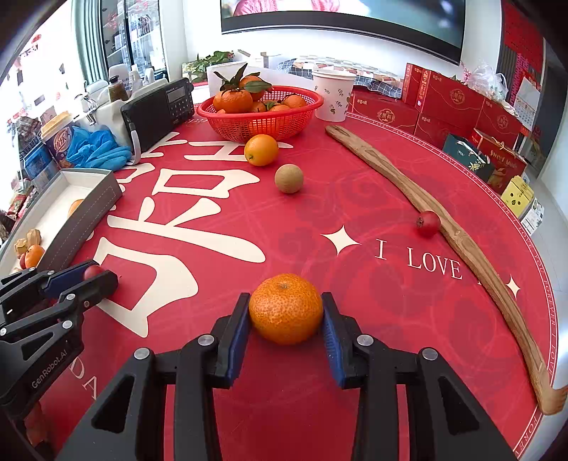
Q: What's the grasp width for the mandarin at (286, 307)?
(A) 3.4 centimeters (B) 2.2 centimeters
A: A
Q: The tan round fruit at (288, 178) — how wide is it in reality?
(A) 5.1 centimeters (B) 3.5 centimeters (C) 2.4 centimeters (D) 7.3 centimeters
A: C
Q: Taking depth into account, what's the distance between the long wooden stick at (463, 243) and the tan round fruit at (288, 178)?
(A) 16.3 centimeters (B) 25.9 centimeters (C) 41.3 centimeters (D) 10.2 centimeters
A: A
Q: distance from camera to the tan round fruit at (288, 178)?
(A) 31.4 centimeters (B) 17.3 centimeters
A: B
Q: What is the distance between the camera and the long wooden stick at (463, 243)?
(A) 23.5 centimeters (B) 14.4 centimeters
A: B
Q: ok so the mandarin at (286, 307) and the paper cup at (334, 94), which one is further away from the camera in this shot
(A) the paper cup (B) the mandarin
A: A
